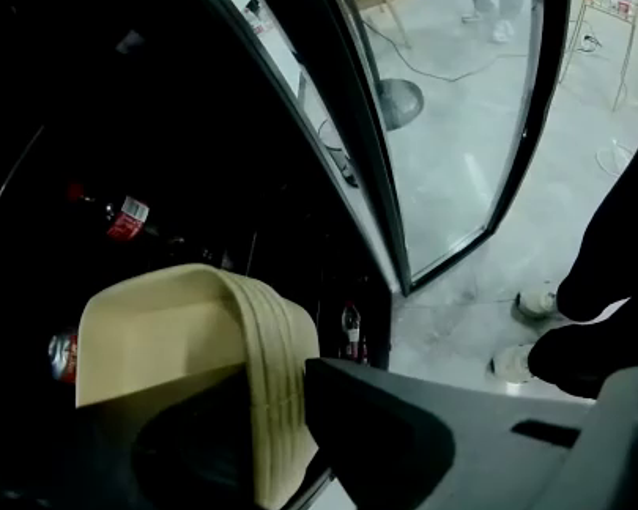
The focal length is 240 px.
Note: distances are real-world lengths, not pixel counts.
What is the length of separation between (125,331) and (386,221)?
0.367m

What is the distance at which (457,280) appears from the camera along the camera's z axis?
2.695 ft

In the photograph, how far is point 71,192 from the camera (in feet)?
0.546

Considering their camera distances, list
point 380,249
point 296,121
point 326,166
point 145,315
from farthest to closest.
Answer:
1. point 380,249
2. point 326,166
3. point 296,121
4. point 145,315

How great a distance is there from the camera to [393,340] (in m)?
0.829

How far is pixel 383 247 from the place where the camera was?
0.512 m

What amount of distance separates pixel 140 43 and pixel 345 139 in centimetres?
18.5

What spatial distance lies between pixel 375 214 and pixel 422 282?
588 millimetres

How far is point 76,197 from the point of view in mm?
173

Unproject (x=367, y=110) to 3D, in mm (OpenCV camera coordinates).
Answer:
(44, -121, 183)

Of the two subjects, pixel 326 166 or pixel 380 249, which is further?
pixel 380 249

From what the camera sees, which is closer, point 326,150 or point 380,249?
point 326,150

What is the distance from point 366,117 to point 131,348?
26.1cm

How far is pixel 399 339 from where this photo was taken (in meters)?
0.824

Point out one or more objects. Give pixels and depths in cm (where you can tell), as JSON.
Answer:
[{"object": "bottle", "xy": [126, 216], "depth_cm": 21.9}, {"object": "container", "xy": [177, 340], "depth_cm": 12.7}, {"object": "open glass door", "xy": [454, 79]}]

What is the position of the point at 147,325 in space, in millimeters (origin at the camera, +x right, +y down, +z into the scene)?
(-111, 48, 129)

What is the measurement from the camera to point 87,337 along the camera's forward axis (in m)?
0.115

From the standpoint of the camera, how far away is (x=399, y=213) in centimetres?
37.3
